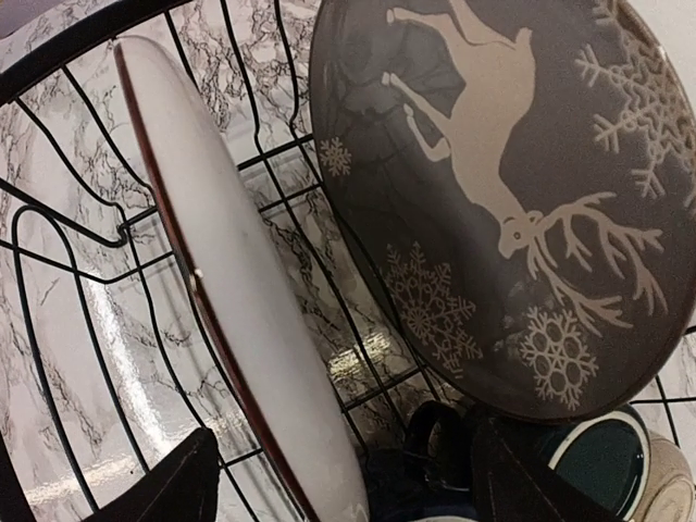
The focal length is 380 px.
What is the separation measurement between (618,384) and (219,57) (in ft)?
1.181

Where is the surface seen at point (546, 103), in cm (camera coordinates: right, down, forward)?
(6.2, -4.6, 9.3)

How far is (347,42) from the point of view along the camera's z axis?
0.154m

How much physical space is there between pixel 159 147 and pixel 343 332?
0.187 m

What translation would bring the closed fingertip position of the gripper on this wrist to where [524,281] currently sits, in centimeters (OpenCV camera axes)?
(6.9, -4.3, 3.7)

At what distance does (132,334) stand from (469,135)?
234 millimetres

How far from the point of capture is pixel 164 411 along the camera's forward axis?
0.213 m

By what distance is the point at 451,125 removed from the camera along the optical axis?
13.5cm

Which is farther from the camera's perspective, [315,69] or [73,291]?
[73,291]

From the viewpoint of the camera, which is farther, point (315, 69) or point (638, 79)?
point (315, 69)

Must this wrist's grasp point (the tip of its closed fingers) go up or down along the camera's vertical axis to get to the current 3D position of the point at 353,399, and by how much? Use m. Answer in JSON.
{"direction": "down", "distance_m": 0.037}

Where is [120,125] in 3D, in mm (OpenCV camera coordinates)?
(-187, -114, 269)

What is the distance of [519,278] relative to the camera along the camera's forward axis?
133 mm

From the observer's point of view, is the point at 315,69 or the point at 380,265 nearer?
the point at 315,69

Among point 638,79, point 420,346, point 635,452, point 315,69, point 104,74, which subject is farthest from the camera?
point 104,74

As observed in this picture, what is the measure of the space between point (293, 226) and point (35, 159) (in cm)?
25.7

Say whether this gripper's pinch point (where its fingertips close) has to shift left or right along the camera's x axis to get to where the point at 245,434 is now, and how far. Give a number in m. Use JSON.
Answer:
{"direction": "left", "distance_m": 0.060}

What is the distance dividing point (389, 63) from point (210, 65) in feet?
0.721

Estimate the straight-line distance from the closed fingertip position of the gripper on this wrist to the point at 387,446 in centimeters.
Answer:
14.4

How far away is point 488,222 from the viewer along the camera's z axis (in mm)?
140

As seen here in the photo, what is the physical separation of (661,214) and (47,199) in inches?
14.70

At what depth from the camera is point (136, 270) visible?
0.215m

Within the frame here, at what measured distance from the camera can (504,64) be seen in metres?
0.100

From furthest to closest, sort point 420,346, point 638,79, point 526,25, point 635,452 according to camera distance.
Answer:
1. point 420,346
2. point 635,452
3. point 526,25
4. point 638,79

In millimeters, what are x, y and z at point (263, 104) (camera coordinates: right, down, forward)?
(-60, -124, 281)

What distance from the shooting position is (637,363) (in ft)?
0.271

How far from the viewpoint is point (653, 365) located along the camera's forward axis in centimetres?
7.7
